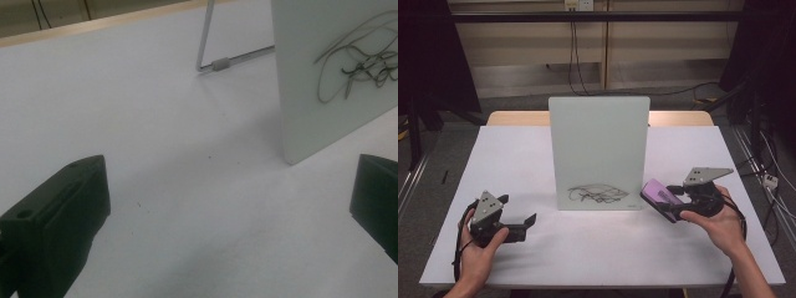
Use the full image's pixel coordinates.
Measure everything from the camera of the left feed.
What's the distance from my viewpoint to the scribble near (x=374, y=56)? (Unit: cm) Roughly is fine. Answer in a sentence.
Measured from the camera, the scribble near (x=374, y=56) is 20 centimeters away.
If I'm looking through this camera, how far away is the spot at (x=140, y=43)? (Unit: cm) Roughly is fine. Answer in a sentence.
The camera is separated from the spot at (x=140, y=43) by 33 centimeters.
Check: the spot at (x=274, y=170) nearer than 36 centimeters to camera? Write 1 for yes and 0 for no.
1
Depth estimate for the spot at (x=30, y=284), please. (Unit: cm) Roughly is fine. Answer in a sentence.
The z-distance from the camera to the spot at (x=30, y=284) is 6 centimeters.
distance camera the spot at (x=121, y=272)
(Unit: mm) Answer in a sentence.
Along the camera's viewing axis, the spot at (x=121, y=272) is 138 millimeters out.
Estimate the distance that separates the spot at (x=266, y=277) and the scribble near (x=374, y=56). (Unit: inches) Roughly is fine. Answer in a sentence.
As the crow flies, the spot at (x=266, y=277) to the scribble near (x=374, y=56) is 7 inches.
